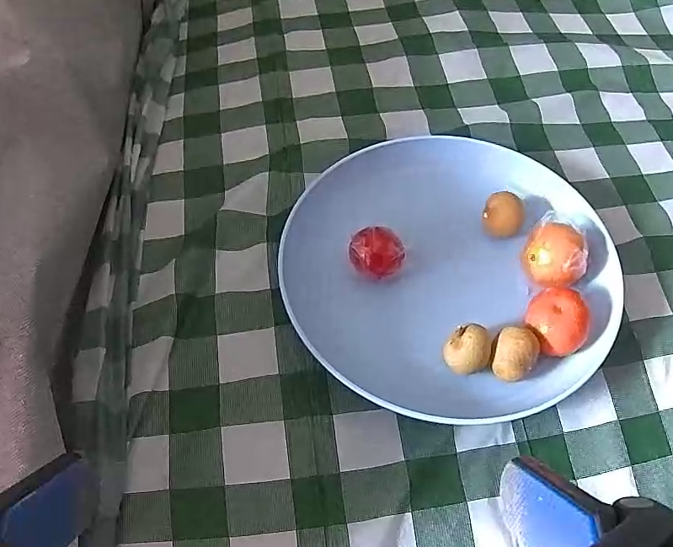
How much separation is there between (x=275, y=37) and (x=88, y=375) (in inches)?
13.21

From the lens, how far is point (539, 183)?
382mm

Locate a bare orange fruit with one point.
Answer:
[558, 321]

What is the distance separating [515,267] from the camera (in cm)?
36.3

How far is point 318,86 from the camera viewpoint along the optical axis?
18.54 inches

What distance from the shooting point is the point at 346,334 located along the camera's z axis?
0.335 m

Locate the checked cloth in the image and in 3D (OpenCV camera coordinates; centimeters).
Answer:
[488,1], at (14.2, -25.0, 52.6)

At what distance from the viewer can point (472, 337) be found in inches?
12.33

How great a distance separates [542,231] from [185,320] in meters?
0.212

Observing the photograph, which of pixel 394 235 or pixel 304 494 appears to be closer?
pixel 304 494

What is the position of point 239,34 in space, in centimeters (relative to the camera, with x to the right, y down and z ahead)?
(-8.3, -21.1, 51.9)

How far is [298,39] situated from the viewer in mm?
509

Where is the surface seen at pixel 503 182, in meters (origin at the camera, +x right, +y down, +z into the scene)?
(0.107, -0.059, 0.391)

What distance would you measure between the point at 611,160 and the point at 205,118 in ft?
0.997

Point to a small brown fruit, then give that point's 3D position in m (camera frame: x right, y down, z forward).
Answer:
(503,211), at (0.101, -0.038, 0.370)

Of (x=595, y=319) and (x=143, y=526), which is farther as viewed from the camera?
(x=595, y=319)

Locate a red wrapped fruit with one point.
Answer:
(376, 252)

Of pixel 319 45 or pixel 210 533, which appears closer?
pixel 210 533

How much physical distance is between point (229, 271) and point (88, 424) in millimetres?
125

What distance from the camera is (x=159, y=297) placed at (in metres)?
0.355

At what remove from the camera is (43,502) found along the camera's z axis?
104 millimetres
